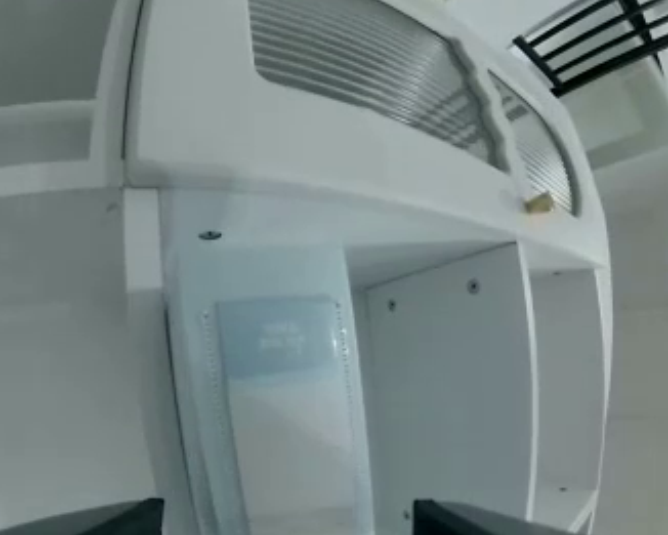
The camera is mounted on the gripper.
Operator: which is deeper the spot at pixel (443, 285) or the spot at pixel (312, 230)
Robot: the spot at pixel (443, 285)
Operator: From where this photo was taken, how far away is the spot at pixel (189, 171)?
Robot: 12.4 cm
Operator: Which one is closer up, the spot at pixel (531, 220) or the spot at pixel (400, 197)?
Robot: the spot at pixel (400, 197)
